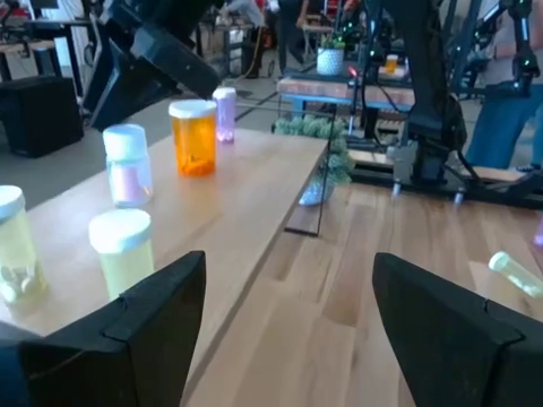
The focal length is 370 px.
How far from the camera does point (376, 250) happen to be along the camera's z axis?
517 mm

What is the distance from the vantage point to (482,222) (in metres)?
0.60

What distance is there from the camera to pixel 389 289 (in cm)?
9.7

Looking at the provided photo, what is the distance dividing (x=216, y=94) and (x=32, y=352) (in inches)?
16.67

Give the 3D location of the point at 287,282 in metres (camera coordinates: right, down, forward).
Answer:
(0.020, 0.097, 0.450)

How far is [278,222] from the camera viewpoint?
0.29m

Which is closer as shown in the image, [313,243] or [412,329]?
[412,329]

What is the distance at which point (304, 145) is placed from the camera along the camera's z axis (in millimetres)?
457

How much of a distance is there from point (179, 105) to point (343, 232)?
318 millimetres

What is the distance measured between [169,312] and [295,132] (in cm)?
51.7

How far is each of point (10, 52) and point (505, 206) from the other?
4.11 meters

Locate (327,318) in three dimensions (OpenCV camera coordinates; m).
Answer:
(0.061, 0.126, 0.400)

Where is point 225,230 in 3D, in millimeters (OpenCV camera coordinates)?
(-35, 20, 279)

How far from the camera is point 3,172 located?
277.1 centimetres

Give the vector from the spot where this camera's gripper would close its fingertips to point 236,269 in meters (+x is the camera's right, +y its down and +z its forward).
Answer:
(-0.030, 0.023, 0.128)

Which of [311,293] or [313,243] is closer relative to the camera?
[311,293]

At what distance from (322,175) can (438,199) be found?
0.24 metres

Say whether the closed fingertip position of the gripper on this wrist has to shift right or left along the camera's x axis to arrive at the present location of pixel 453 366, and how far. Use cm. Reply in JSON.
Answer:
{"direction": "right", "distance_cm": 2.8}

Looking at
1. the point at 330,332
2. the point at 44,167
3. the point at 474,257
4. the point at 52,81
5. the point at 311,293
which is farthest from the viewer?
the point at 52,81

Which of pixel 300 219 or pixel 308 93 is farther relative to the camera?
pixel 308 93

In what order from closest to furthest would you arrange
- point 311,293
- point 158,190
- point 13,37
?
point 158,190
point 311,293
point 13,37

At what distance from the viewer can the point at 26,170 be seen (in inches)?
111.27

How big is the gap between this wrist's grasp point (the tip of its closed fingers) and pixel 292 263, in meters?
0.38

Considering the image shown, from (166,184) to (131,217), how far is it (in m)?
0.18

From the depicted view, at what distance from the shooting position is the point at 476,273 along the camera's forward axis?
0.48 m

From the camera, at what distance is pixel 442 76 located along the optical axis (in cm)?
60.9

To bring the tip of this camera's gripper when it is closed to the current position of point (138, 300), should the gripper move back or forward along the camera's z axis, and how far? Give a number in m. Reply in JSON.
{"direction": "back", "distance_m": 0.038}
